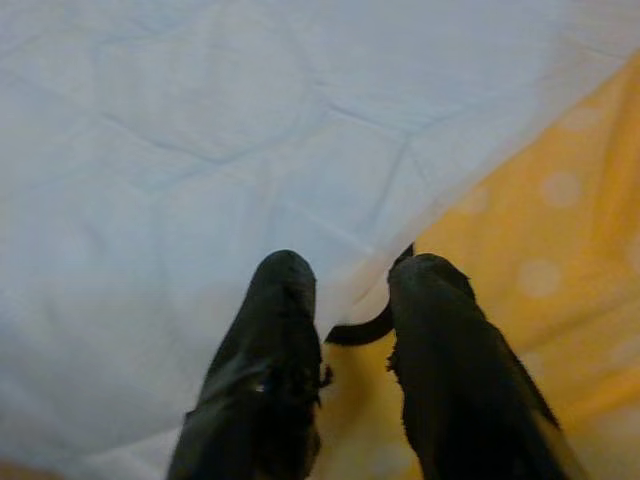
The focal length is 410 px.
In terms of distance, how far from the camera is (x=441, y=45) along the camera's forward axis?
6.69 inches

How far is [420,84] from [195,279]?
113 mm

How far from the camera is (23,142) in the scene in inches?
7.21

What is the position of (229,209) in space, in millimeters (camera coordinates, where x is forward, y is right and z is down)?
(151, -34, -10)

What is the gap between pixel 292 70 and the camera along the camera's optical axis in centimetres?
17.7

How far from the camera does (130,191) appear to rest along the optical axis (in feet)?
0.517

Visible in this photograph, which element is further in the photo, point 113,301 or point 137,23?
point 137,23

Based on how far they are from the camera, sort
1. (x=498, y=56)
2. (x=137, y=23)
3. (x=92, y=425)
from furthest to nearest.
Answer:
(x=137, y=23)
(x=498, y=56)
(x=92, y=425)

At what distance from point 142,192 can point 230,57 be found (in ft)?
0.259

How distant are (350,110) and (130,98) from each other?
0.103 meters

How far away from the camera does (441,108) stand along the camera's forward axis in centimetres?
15.5

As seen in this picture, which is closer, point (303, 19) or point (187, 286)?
point (187, 286)

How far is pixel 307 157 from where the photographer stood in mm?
156

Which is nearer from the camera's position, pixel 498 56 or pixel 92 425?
pixel 92 425

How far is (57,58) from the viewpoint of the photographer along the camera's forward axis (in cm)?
21.2

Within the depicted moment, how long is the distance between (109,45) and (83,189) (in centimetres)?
9.6

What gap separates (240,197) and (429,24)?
11.4 cm

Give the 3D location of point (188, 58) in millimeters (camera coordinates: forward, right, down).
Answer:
(194, -64, -86)

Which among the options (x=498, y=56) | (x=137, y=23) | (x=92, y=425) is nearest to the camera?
(x=92, y=425)

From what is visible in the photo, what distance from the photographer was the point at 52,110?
0.627 ft

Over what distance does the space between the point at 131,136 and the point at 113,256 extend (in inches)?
2.23

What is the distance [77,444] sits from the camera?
13.4 cm

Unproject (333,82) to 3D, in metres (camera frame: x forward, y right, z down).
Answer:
(0.169, 0.005, -0.064)
